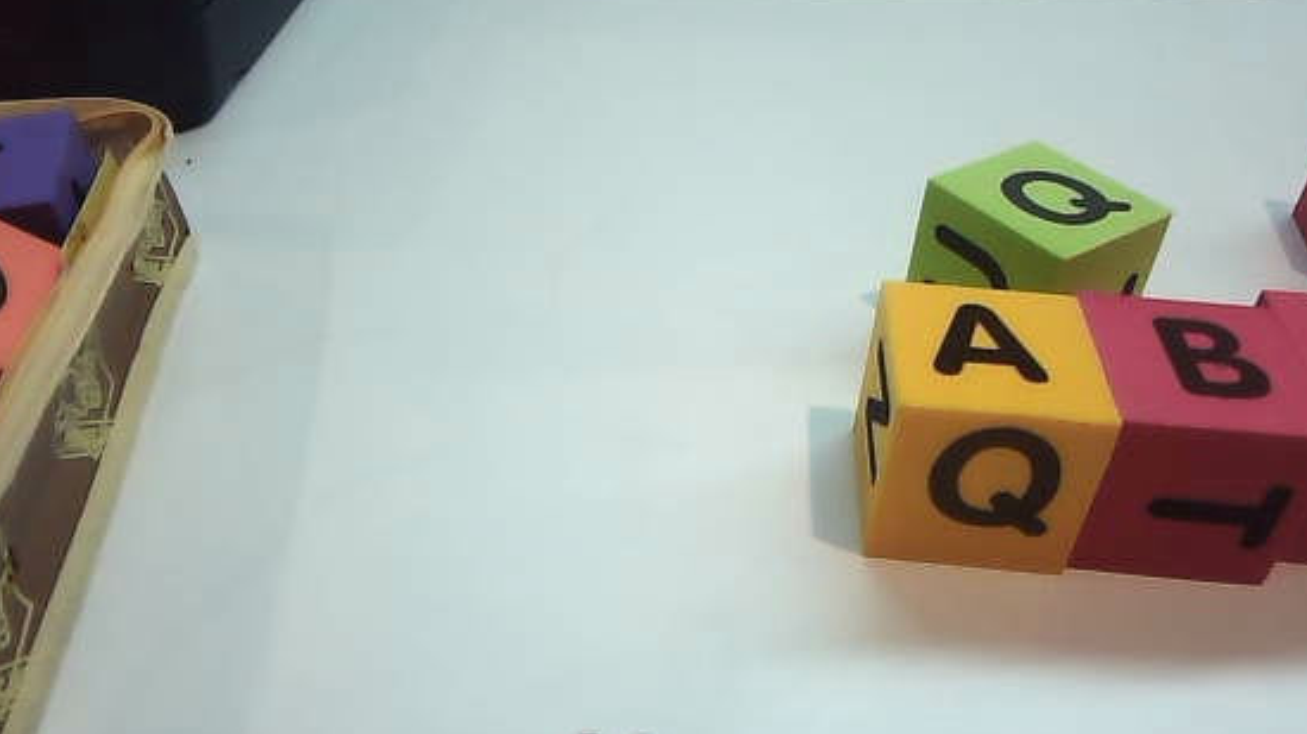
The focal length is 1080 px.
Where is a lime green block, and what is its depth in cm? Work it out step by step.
Location: (1025, 217)
Endpoints: (923, 208), (1164, 227)
Size in pixels = √((1164 − 923)² + (227 − 208)²) = 242 px
True size ≈ 6.9 cm
Distance = focal length × true size ÷ size in pixels = 1080 × 6.9 ÷ 242 = 30.8 cm
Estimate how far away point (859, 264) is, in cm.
37.3
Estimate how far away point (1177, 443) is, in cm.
24.4
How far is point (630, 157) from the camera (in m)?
0.423
